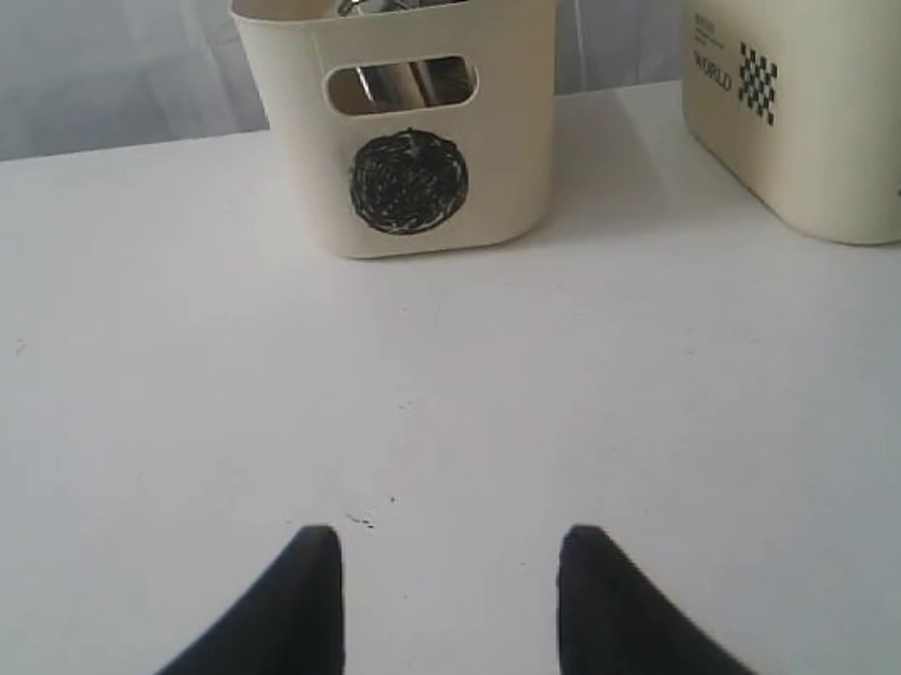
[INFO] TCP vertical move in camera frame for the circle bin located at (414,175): up
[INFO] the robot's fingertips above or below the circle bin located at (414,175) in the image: below
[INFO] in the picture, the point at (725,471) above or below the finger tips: above
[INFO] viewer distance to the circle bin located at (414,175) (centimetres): 46
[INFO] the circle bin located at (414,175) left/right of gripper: left
